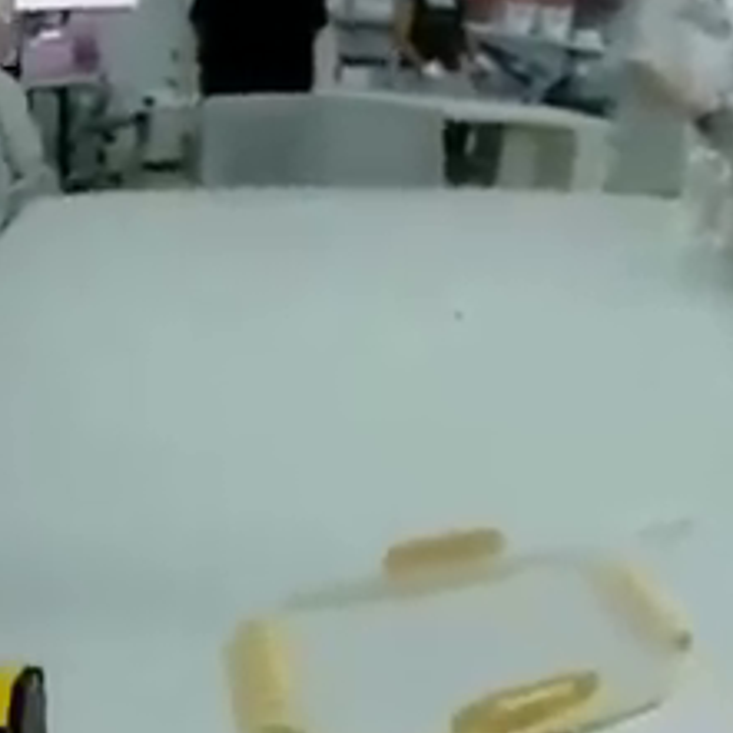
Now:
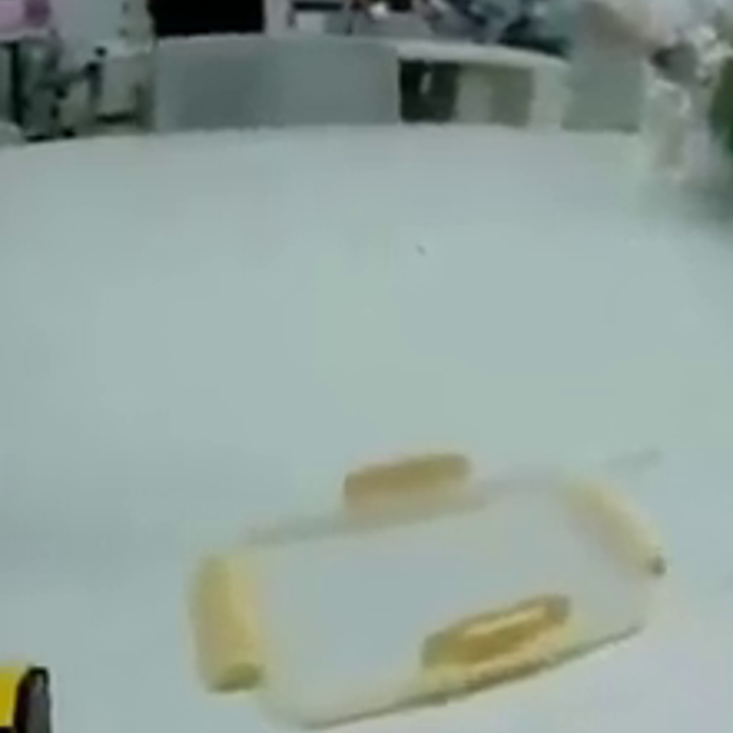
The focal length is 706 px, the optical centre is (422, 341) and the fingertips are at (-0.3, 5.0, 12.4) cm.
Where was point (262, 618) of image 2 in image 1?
[298, 680]
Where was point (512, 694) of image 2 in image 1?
out of view
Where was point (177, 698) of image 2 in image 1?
out of view
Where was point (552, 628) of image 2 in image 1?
[579, 703]
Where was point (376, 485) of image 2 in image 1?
[417, 558]
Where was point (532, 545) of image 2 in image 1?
[562, 622]
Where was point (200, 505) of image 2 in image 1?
[241, 567]
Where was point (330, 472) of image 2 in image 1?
[371, 539]
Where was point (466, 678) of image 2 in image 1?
out of view
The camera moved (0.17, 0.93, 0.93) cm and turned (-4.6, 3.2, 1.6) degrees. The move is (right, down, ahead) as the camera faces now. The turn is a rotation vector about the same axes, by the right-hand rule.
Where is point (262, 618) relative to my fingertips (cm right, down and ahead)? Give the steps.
Same point in image 1: (298, 680)
Lens distortion: too large to triangulate
Depth ≈ 26.6 cm
Right of the camera ≈ -6.5 cm
Down from the camera ≈ 11.3 cm
Offset = (right, down, depth) - fingertips = (-6.5, 11.3, 26.6) - (-0.3, 5.0, 12.4) = (-6.2, 6.3, 14.2) cm
Is that point where the fingertips would close? no
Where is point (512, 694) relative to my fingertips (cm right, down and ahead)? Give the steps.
Same point in image 1: out of view, so can't triangulate
Depth ≈ 24.3 cm
Right of the camera ≈ 3.4 cm
Down from the camera ≈ 13.5 cm
Offset = (right, down, depth) - fingertips = (3.4, 13.5, 24.3) - (-0.3, 5.0, 12.4) = (3.7, 8.5, 11.9) cm
Is that point where the fingertips would close? no
